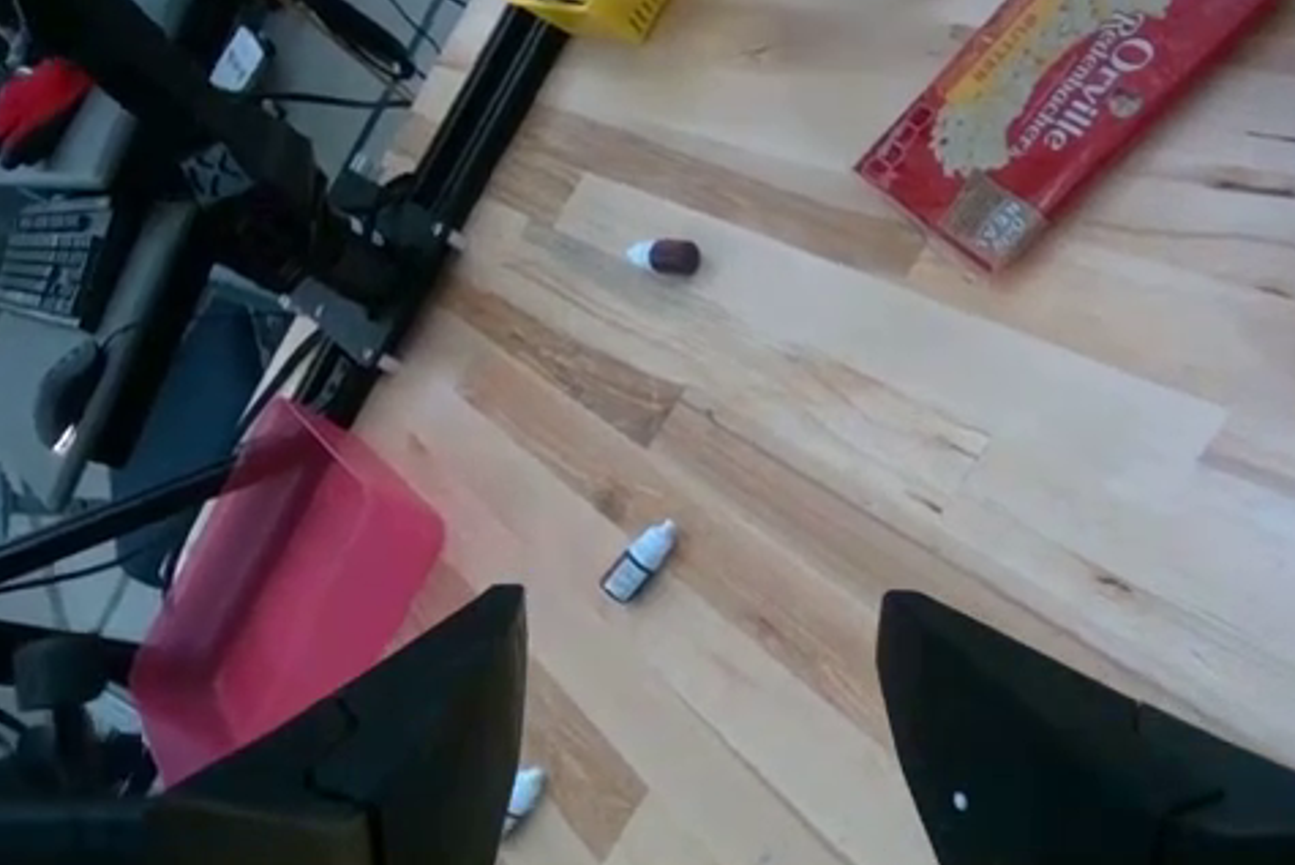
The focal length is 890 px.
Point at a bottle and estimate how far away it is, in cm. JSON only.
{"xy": [636, 566], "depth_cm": 44.8}
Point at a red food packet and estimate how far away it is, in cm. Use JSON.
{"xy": [1067, 75], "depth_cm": 37.8}
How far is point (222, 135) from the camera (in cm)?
54.2
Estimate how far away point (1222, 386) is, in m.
0.318
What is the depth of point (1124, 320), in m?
0.347
